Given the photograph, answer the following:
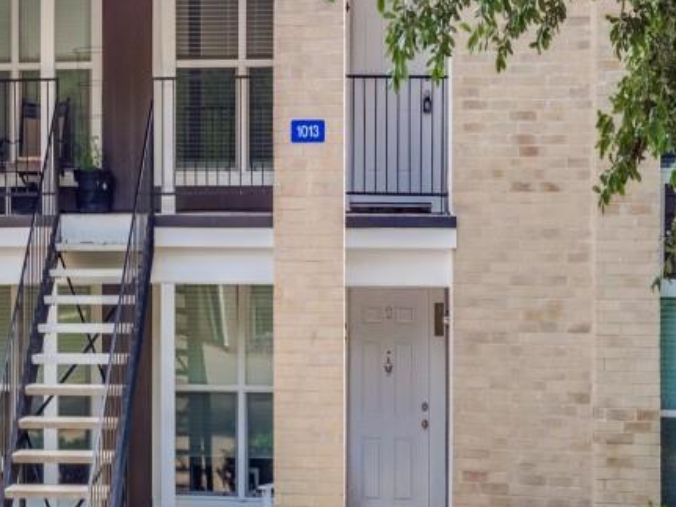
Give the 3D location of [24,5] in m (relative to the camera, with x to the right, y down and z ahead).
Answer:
(-2.91, -2.30, 11.48)

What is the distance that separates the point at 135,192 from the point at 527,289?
10.9 feet

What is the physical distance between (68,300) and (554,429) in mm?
3968

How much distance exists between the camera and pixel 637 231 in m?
10.3

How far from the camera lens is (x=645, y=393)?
1048 centimetres

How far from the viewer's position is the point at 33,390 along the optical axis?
9.43m

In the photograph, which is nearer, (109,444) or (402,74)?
(402,74)

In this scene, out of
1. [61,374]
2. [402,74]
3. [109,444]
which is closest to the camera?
[402,74]

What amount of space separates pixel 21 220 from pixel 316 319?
270 centimetres

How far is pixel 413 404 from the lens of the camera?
470 inches

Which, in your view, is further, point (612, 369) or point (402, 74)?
point (612, 369)

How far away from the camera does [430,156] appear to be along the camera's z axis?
11.6 meters

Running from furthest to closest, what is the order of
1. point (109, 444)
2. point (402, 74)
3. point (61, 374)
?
point (61, 374), point (109, 444), point (402, 74)

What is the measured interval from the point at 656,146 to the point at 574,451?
180 inches

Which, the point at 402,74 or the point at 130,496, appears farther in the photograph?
the point at 130,496

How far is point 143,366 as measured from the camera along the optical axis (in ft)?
38.1

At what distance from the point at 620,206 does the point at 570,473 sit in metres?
2.14

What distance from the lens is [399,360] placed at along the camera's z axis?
1196cm

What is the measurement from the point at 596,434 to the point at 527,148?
7.50ft

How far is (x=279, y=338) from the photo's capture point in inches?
375

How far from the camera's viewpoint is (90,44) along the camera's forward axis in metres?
11.4

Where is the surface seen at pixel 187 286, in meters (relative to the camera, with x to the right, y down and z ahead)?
(-1.37, 0.30, 11.63)

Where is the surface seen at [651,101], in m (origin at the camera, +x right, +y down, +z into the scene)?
(1.68, -0.83, 7.11)
